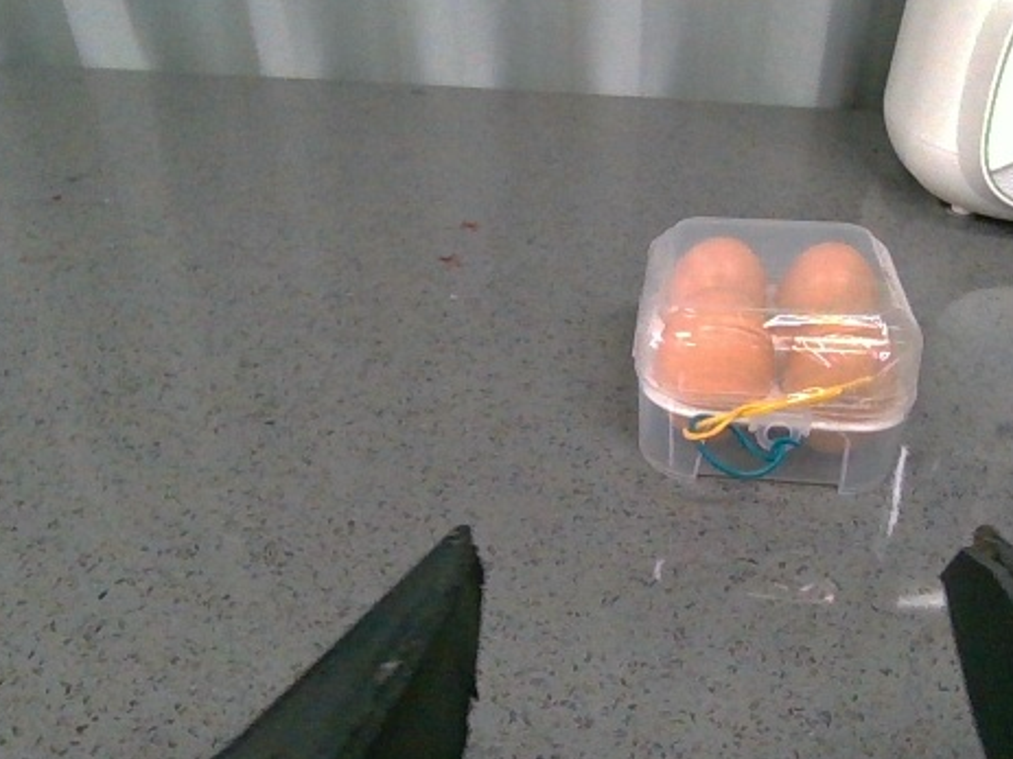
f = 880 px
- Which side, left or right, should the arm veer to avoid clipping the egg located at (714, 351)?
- Left
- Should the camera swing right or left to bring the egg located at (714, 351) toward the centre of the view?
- Right
